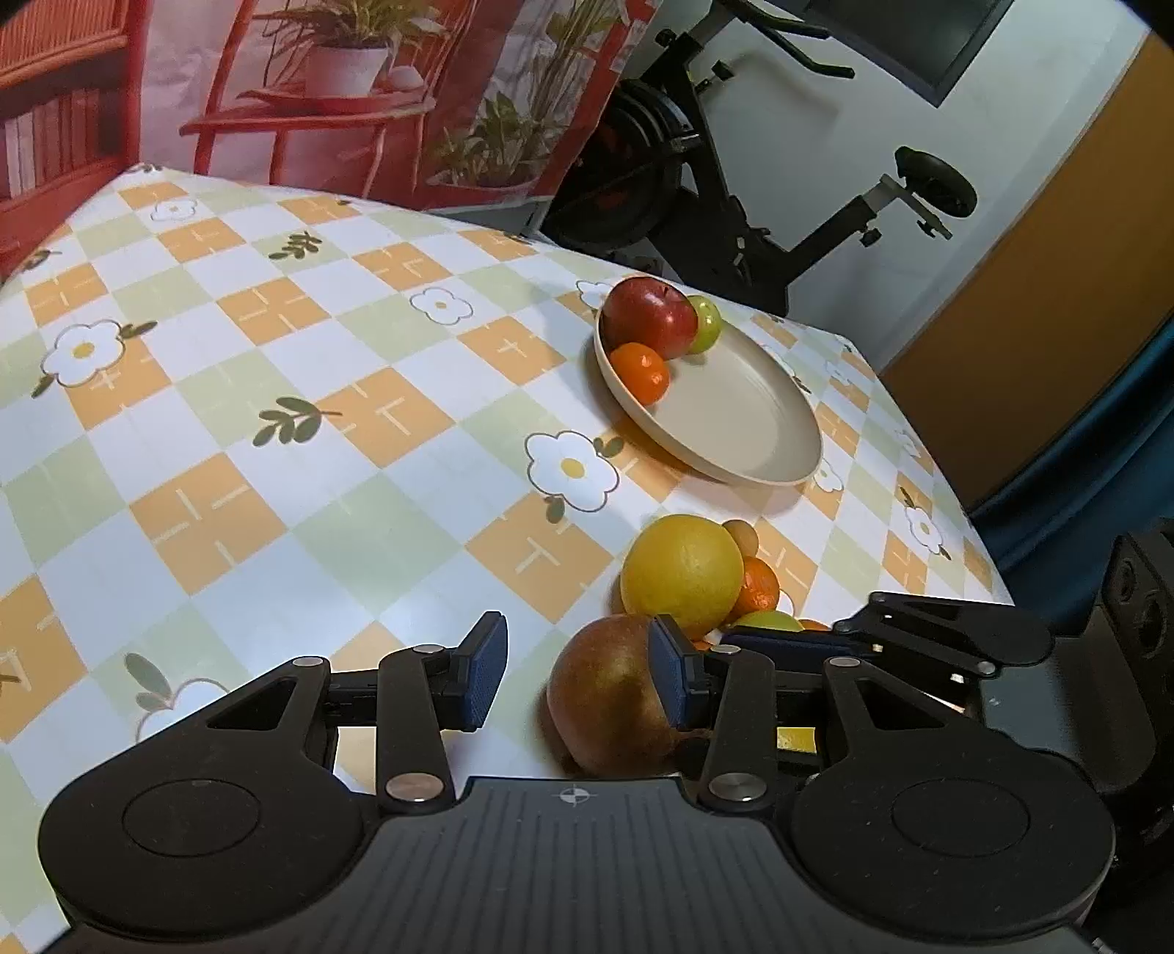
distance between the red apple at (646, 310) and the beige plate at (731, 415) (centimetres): 11.0
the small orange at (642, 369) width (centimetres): 4.2
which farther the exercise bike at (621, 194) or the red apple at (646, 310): exercise bike
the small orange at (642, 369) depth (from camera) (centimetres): 33.7
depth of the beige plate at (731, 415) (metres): 0.401
